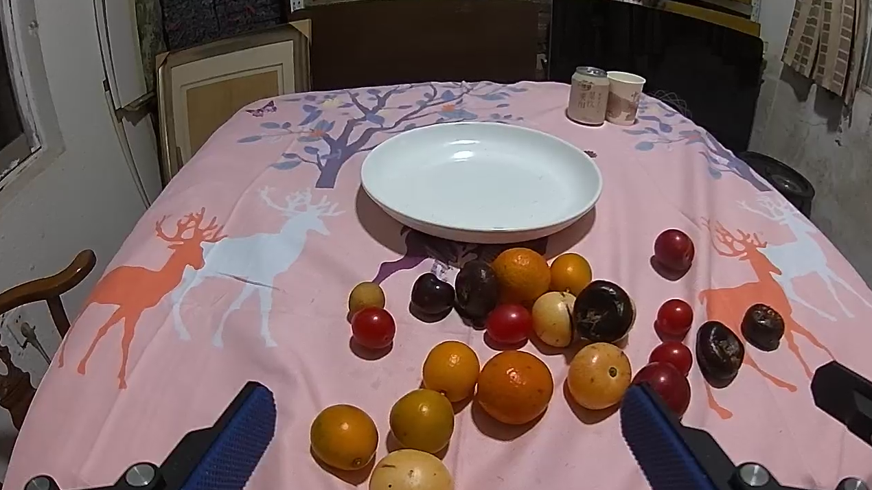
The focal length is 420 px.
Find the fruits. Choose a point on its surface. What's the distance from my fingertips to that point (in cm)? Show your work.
Where the fingertips would meet: pixel (446, 379), depth ≈ 13.1 cm
Fruits: pixel (515, 386), depth ≈ 23.2 cm
Forward = object depth − fingertip depth = 23.2 − 13.1 = 10.1 cm
Right of the fingertips ≈ 3.9 cm
Down from the fingertips ≈ 3.2 cm
Total distance = √(forward² + right² + down²) = √(10.1² + 3.9² + 3.2²) = 11.3 cm
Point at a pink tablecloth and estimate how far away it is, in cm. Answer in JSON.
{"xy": [247, 242], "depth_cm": 38.0}
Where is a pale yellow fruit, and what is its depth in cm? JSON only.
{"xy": [411, 487], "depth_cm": 18.6}
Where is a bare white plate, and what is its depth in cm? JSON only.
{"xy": [480, 180], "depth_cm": 47.5}
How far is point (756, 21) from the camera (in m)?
1.26
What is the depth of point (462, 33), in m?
1.35
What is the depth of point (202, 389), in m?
0.25
